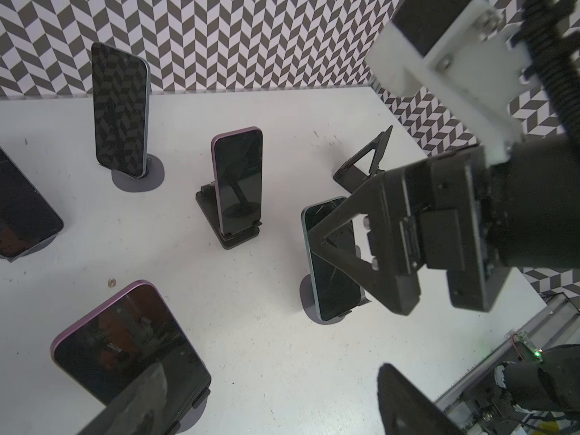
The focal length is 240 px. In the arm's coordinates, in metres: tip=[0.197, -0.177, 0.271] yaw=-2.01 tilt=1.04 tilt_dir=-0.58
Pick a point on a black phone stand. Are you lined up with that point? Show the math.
Black phone stand: at (207, 200)
Where the gripper would land, going straight down: (216, 394)
Gap right in the picture ≈ -0.042 m
Gap up in the picture ≈ 0.272 m
Picture right, in the arm's axes = (cos(yaw), sin(yaw)) = (cos(-2.01), sin(-2.01)) = (-0.425, -0.905)
Picture up, in the arm's axes = (-sin(yaw), cos(yaw)) = (0.905, -0.425)
Move = gap right × picture right + gap up × picture up = -0.042 × (-0.425, -0.905) + 0.272 × (0.905, -0.425) = (0.264, -0.078) m
Goal = tip + move = (0.197, -0.177) + (0.264, -0.078) = (0.461, -0.255) m
Length of the move = √(0.264² + (-0.078)²) = 0.275 m
Lined up (within 0.02 m)? 0.275 ≥ 0.02, so no
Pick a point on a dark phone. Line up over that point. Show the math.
Dark phone: at (337, 290)
Where the gripper would land, going straight down: (216, 394)
Gap right in the picture ≈ 0.144 m
Gap up in the picture ≈ 0.108 m
Picture right, in the arm's axes = (cos(yaw), sin(yaw)) = (cos(-2.01), sin(-2.01)) = (-0.425, -0.905)
Picture up, in the arm's axes = (-sin(yaw), cos(yaw)) = (0.905, -0.425)
Move = gap right × picture right + gap up × picture up = 0.144 × (-0.425, -0.905) + 0.108 × (0.905, -0.425) = (0.037, -0.176) m
Goal = tip + move = (0.197, -0.177) + (0.037, -0.176) = (0.234, -0.353) m
Length of the move = √(0.037² + (-0.176)²) = 0.180 m
Lined up before the move (within 0.02 m)? 0.180 ≥ 0.02, so no
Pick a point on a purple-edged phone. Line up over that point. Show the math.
Purple-edged phone: at (236, 147)
Where the gripper would land, going straight down: (216, 394)
Gap right in the picture ≈ -0.009 m (measured parallel to the ground, though from here the point appears right of the landing spot)
Gap up in the picture ≈ 0.247 m
Picture right, in the arm's axes = (cos(yaw), sin(yaw)) = (cos(-2.01), sin(-2.01)) = (-0.425, -0.905)
Picture up, in the arm's axes = (-sin(yaw), cos(yaw)) = (0.905, -0.425)
Move = gap right × picture right + gap up × picture up = -0.009 × (-0.425, -0.905) + 0.247 × (0.905, -0.425) = (0.227, -0.097) m
Goal = tip + move = (0.197, -0.177) + (0.227, -0.097) = (0.424, -0.274) m
Length of the move = √(0.227² + (-0.097)²) = 0.247 m
Lined up before the move (within 0.02 m)? 0.247 ≥ 0.02, so no
